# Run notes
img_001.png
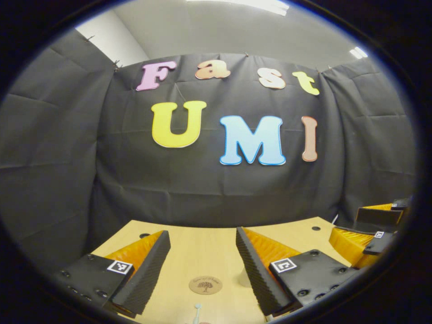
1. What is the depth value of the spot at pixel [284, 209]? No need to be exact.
The camera is separated from the spot at pixel [284, 209] by 804mm.
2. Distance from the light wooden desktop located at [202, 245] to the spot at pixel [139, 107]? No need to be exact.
The segment joining the spot at pixel [139, 107] and the light wooden desktop located at [202, 245] has a length of 1015mm.
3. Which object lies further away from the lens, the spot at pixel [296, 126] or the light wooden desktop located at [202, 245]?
For the spot at pixel [296, 126] versus the light wooden desktop located at [202, 245], the deeper object is the spot at pixel [296, 126].
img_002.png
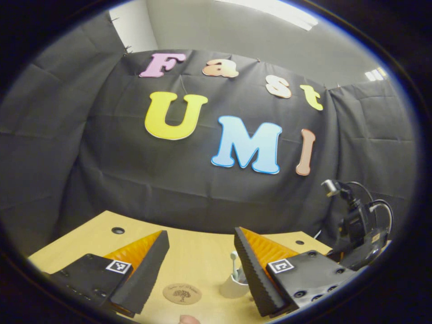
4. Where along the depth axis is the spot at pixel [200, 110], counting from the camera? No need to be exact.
The spot at pixel [200, 110] appears at a camera distance of 816mm.
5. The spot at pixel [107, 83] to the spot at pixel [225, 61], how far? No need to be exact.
The straight-line distance between the spot at pixel [107, 83] and the spot at pixel [225, 61] is 957mm.
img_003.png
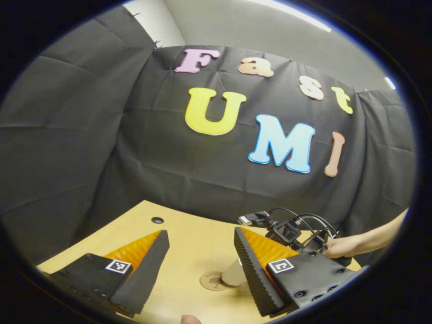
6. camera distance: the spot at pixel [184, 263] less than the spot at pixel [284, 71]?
Yes
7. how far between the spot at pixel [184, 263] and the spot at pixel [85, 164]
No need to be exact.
The actual distance between the spot at pixel [184, 263] and the spot at pixel [85, 164] is close to 807mm.
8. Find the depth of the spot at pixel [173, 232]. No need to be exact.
The spot at pixel [173, 232] sits 518mm from the camera.
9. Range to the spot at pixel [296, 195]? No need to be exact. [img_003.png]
The spot at pixel [296, 195] is at a depth of 773mm.
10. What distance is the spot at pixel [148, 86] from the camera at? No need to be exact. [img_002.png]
From the lens, the spot at pixel [148, 86] is about 780mm away.
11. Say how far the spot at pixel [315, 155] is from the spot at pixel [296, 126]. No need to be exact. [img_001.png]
The real-world distance between the spot at pixel [315, 155] and the spot at pixel [296, 126] is approximately 261mm.
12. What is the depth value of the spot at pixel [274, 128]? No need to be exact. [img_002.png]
Relative to the camera, the spot at pixel [274, 128] sits at a depth of 847mm.
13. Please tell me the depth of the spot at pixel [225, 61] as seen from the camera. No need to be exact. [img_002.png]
The estimated depth of the spot at pixel [225, 61] from the camera is 895mm.
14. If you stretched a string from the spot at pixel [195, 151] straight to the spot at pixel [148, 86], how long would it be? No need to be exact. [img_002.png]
Taking depth into account, the spot at pixel [195, 151] and the spot at pixel [148, 86] are 624mm apart.
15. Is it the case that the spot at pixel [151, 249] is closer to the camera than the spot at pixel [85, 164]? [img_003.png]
Yes
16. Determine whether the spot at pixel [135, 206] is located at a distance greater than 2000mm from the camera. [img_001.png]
No
